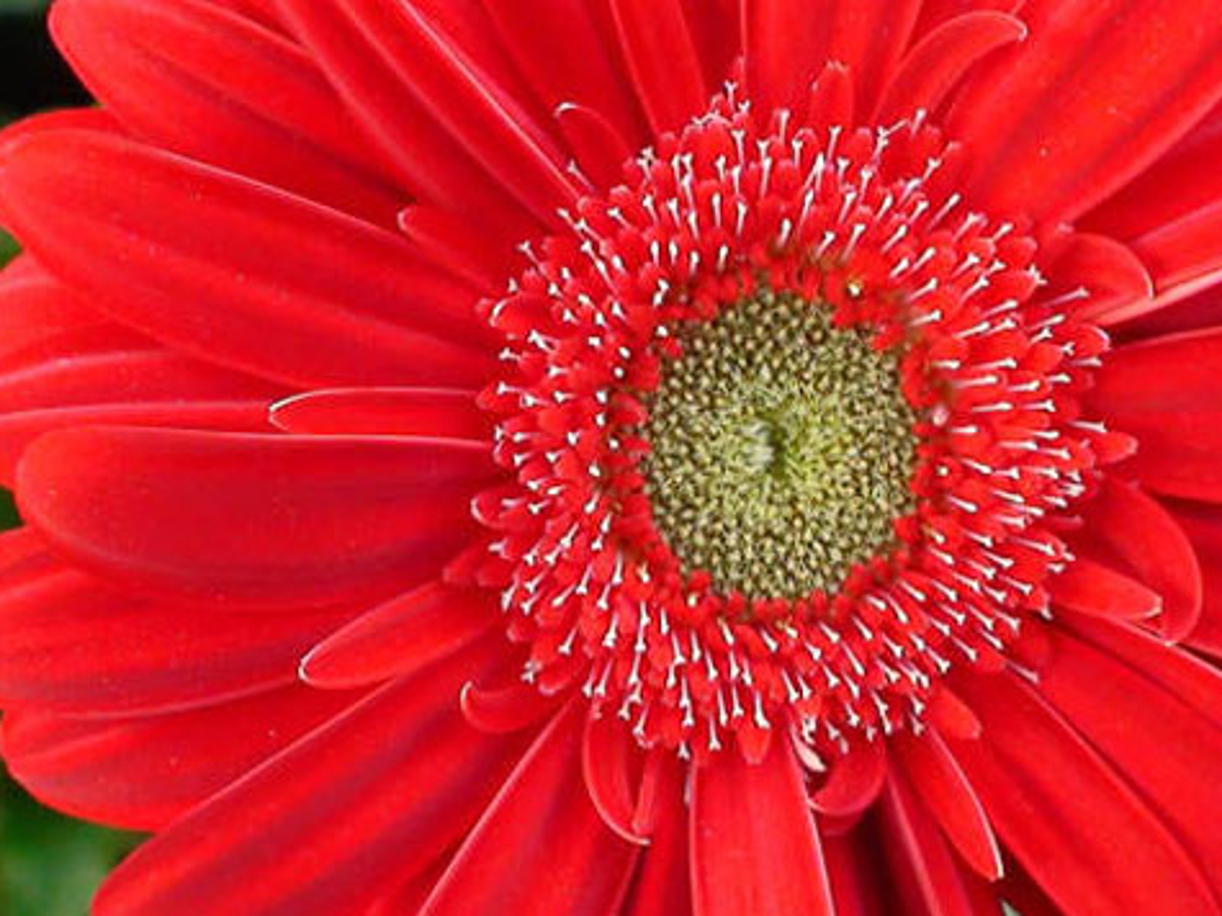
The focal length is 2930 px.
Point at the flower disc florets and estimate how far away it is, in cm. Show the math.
Position in the image: (780, 436)
Edges: (631, 724), (935, 137)
Apparent span = √((935 - 631)² + (724 - 137)²) = 661 px
True span ≈ 4.1 cm
Distance from the camera = focal length × true span / apparent span = 2930 × 4.1 / 661 = 18.2 cm
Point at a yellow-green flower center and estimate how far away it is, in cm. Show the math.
Position in the image: (778, 448)
Edges: (775, 292), (780, 598)
Apparent span = √((780 - 775)² + (598 - 292)²) = 306 px
True span ≈ 2.0 cm
Distance from the camera = focal length × true span / apparent span = 2930 × 2.0 / 306 = 19.2 cm
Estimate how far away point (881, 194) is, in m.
0.179
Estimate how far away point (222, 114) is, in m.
0.171
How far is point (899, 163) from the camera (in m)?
0.179
